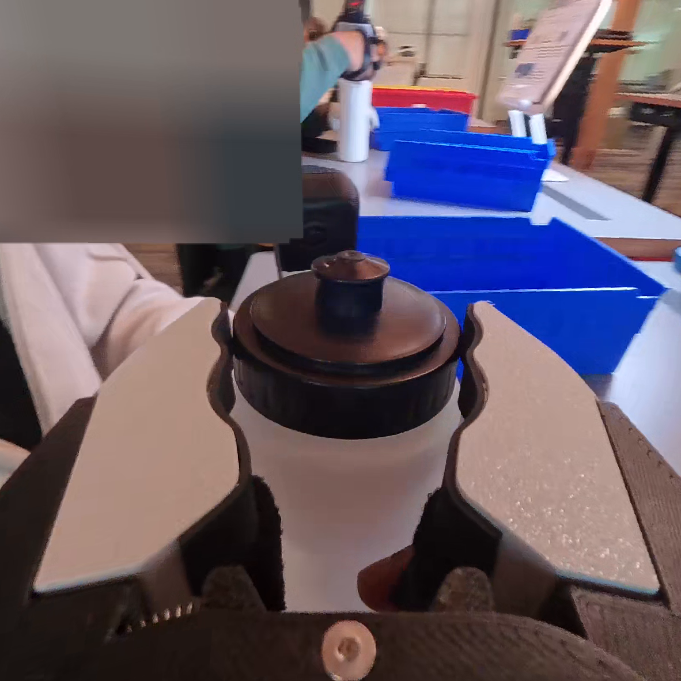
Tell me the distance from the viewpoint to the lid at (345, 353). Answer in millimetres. 110
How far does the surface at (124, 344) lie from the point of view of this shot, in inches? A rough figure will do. 15
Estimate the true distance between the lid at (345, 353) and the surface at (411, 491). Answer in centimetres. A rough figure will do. 23
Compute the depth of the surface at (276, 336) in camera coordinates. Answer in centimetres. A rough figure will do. 12
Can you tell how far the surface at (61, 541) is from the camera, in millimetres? 66
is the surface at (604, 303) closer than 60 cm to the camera yes
